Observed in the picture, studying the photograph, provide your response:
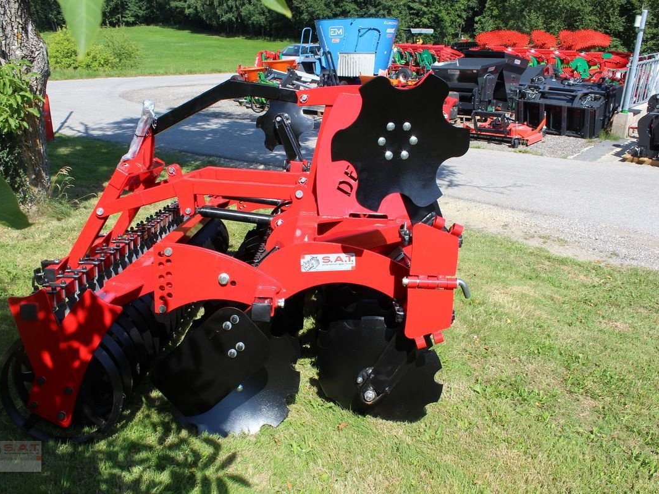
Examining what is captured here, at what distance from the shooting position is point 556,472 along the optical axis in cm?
296

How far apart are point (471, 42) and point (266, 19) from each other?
91.9 ft

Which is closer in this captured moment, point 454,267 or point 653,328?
point 454,267

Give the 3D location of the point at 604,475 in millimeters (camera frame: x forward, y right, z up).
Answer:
(2953, 1405, -1164)

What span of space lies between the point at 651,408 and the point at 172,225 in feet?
11.3

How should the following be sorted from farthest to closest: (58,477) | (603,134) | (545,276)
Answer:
(603,134) > (545,276) > (58,477)

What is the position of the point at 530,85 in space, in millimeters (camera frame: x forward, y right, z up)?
(12895, 4487, 3599)

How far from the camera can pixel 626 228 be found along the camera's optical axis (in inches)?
270

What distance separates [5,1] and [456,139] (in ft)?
17.5

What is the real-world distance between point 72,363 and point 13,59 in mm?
4470

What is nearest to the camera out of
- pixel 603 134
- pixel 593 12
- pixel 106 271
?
pixel 106 271

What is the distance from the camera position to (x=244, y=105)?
16.4 metres

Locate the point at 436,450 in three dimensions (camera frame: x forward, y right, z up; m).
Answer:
(3.11, 0.58, -1.10)

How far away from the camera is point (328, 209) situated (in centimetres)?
329

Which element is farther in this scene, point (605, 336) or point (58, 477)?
point (605, 336)

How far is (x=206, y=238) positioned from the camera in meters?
4.59

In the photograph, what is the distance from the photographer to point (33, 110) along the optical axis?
5906 millimetres

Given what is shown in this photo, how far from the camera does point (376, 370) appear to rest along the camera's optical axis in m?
3.13

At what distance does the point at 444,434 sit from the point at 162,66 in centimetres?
2863

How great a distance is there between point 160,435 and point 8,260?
118 inches

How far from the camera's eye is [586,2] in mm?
32602

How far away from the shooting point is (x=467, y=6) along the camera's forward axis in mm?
42559

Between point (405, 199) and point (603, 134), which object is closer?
point (405, 199)
